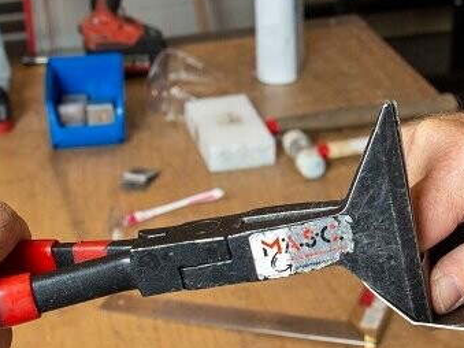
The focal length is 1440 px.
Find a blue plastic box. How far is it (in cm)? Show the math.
Location: (91, 85)
Edge pixels: (84, 145), (88, 55)
Span in pixels = sqrt((88 - 84)^2 + (145 - 55)^2) = 90 px
True span: about 11.0 cm
Distance from the camera = focal length * true span / span in pixels = 1440 * 11.0 / 90 = 176.0 cm
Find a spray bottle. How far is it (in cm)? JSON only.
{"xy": [278, 4], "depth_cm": 179.6}
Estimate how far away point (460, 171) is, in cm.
111.9
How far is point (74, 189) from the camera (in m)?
1.59
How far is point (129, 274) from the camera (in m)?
1.05
